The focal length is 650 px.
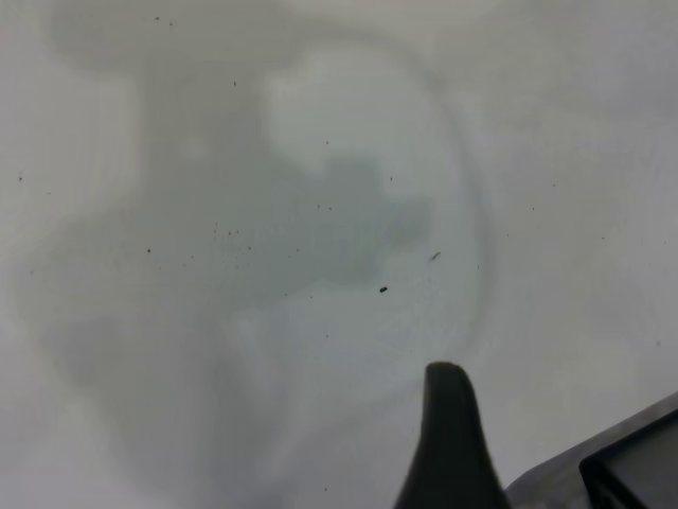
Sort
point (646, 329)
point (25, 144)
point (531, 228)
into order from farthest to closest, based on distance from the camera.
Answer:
point (646, 329)
point (531, 228)
point (25, 144)

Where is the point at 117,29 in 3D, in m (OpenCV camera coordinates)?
(-0.088, -0.090, 0.252)

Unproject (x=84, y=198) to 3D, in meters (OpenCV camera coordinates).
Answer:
(-0.107, -0.026, 0.267)

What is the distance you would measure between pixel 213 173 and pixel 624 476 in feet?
0.911

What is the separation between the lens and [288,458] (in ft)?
1.053

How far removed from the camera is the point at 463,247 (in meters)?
0.309

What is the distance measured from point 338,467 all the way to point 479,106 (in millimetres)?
188

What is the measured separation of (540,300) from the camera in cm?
32.6

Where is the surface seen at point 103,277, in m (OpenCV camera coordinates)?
(-0.103, 0.006, 0.278)

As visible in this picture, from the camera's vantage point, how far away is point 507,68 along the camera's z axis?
0.290 m

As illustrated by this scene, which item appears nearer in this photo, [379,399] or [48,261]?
[48,261]

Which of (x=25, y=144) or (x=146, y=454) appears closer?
(x=25, y=144)

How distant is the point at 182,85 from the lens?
26.3cm

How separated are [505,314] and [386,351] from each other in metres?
0.063

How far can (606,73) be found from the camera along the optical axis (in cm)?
30.0

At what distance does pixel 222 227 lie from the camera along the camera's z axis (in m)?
0.282

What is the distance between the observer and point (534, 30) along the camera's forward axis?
28.7 centimetres

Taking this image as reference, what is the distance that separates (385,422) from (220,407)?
0.269 ft

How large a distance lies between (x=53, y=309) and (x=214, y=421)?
88 millimetres

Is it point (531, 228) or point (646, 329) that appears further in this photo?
point (646, 329)

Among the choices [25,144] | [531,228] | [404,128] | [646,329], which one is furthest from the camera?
[646,329]

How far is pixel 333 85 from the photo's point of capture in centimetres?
27.6

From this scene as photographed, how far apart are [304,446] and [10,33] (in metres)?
0.219
